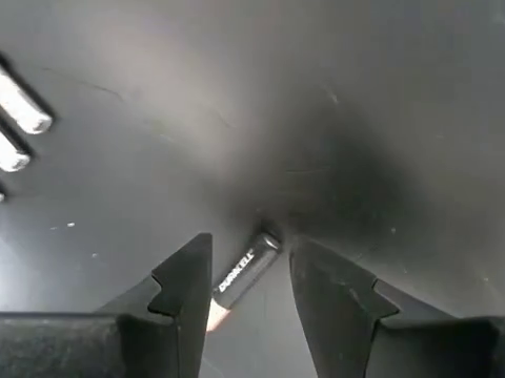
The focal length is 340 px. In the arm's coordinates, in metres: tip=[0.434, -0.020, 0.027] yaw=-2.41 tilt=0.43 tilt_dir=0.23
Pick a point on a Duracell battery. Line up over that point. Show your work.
Duracell battery: pixel (262, 253)
Going straight down, the gripper lands at: (270, 234)
Offset right in the image ≈ -0.003 m
Offset up in the image ≈ -0.008 m
Image right, in the arm's axes = (cos(yaw), sin(yaw)) = (cos(-2.41), sin(-2.41)) = (-0.744, -0.668)
Image up, in the arm's axes = (-sin(yaw), cos(yaw)) = (0.668, -0.744)
Move = offset right × image right + offset up × image up = -0.003 × (-0.744, -0.668) + (-0.008) × (0.668, -0.744) = (-0.003, 0.008) m
Goal = tip + move = (0.434, -0.020) + (-0.003, 0.008) = (0.431, -0.012) m
Distance to move = √((-0.003)² + 0.008²) = 0.009 m
Already lined up (within 0.02 m)? 0.009 < 0.02, so yes
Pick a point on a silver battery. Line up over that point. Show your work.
Silver battery: pixel (12, 159)
Going straight down, the gripper lands at: (270, 234)
Offset right in the image ≈ -0.112 m
Offset up in the image ≈ 0.028 m
Image right, in the arm's axes = (cos(yaw), sin(yaw)) = (cos(-2.41), sin(-2.41)) = (-0.744, -0.668)
Image up, in the arm's axes = (-sin(yaw), cos(yaw)) = (0.668, -0.744)
Move = offset right × image right + offset up × image up = -0.112 × (-0.744, -0.668) + 0.028 × (0.668, -0.744) = (0.102, 0.054) m
Goal = tip + move = (0.434, -0.020) + (0.102, 0.054) = (0.536, 0.034) m
Distance to move = √(0.102² + 0.054²) = 0.115 m
Already lined up (within 0.02 m)? 0.115 ≥ 0.02, so no
